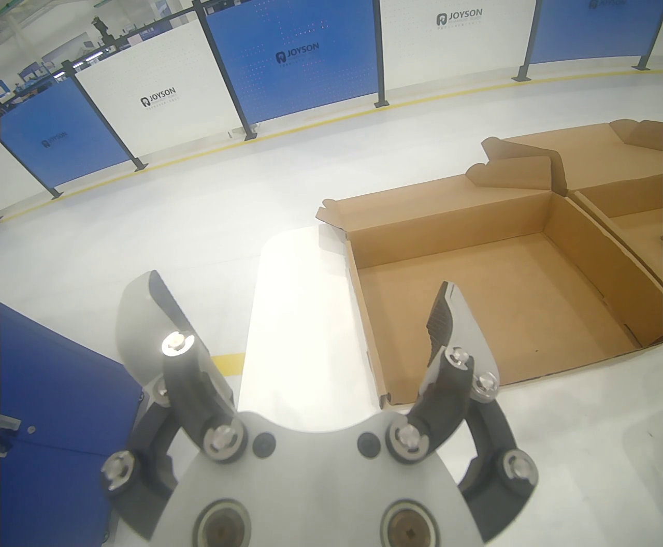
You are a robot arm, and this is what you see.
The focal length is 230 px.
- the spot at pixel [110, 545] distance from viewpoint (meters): 0.643
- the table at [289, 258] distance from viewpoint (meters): 0.470
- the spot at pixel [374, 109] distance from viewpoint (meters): 2.405
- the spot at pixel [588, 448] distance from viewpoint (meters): 0.218
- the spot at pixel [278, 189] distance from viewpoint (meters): 1.834
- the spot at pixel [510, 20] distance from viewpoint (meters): 2.072
